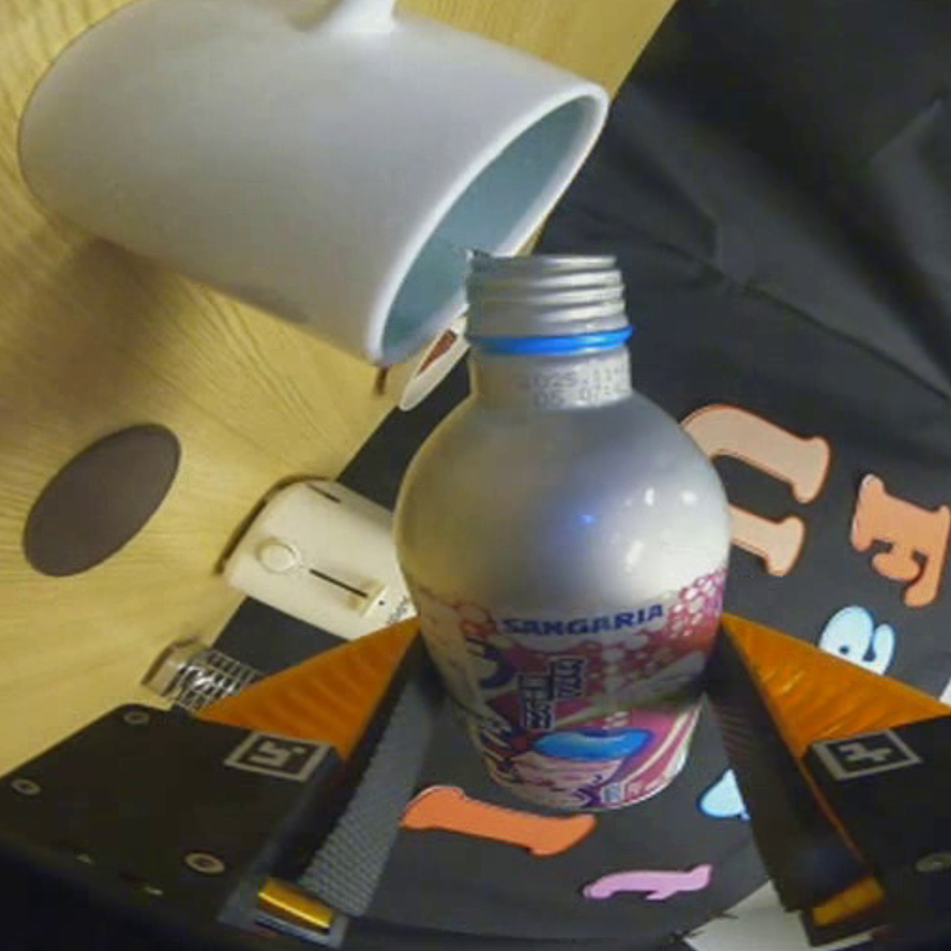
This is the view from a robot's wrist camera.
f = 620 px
After the bottle seen at (563, 495) and the white cup trade places, the white cup ends up on which side of where it started in the image, right or left?
Answer:
Right.
If a horizontal line sweeps down the photo from its top edge, which would it touch first, the bottle seen at (563, 495) or the white cup?
Answer:
The white cup.
If a tape measure were stretched from the white cup to the bottle seen at (563, 495), which way would it unroll in the image, left or right?
Answer:
Right.
If you crop this photo a little at a time from the top edge, which of the bottle seen at (563, 495) or the white cup gets cut off first?
Answer:
The white cup.
